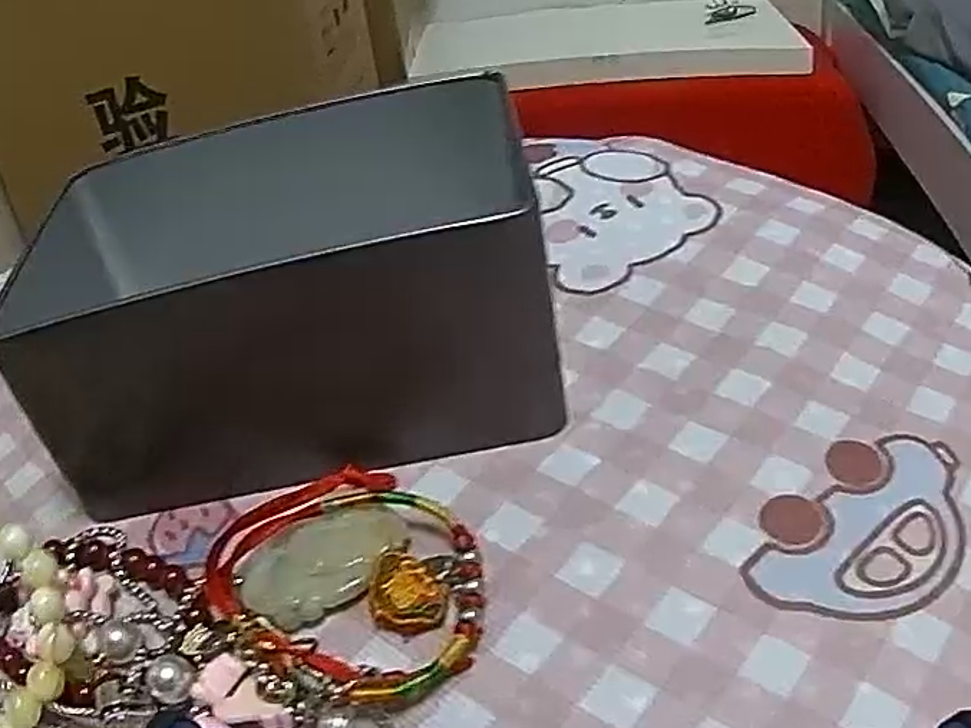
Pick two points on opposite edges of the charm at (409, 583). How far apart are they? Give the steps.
Physical span ≈ 2.0 cm
Edge pixels: (409, 549), (409, 637)
Span in the image = 637 - 549 = 88 px
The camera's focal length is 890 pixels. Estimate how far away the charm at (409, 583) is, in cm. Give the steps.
Distance = focal length · physical span / span in the image = 890 · 2.0 / 88 = 20.2 cm
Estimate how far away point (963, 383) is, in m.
0.236
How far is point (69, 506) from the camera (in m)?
0.233
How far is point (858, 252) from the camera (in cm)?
27.7
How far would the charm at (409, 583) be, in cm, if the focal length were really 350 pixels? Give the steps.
Distance = focal length · physical span / span in the image = 350 · 2.0 / 88 = 8.0 cm
